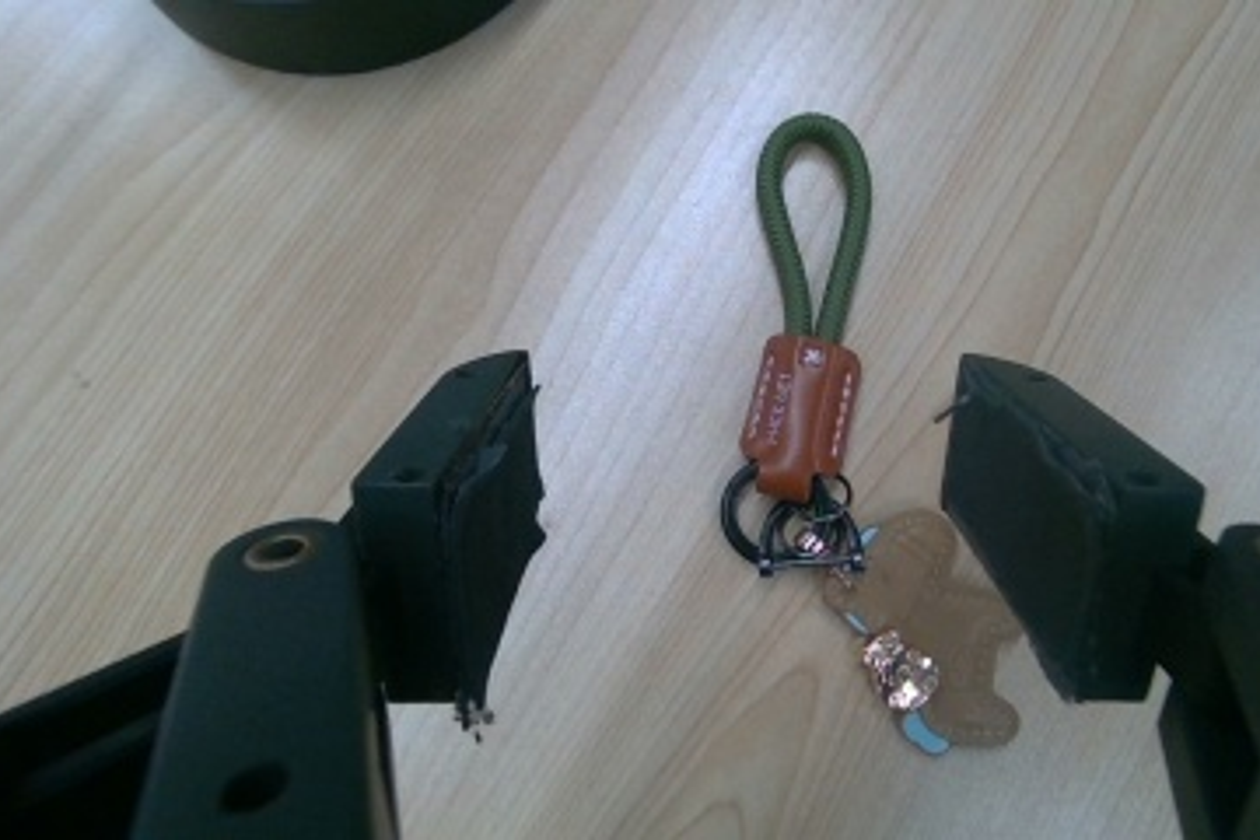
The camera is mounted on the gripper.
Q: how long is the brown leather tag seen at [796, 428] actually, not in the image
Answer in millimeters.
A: 40 millimeters
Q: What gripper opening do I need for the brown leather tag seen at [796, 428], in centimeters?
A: 2.4 centimeters
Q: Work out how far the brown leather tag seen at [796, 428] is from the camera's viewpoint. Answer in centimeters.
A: 18.8 centimeters
